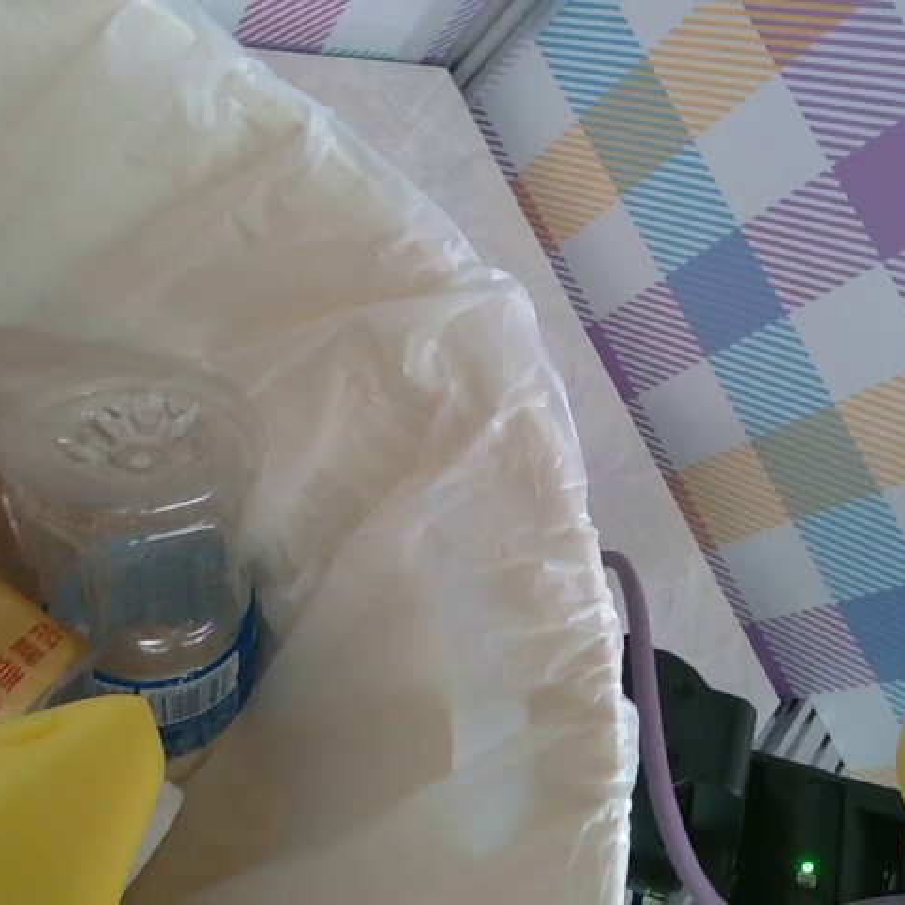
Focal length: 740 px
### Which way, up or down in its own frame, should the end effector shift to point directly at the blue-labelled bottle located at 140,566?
Down.

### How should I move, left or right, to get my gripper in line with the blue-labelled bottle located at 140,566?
Left.

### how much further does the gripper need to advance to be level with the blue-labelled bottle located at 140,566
9.7 centimeters.

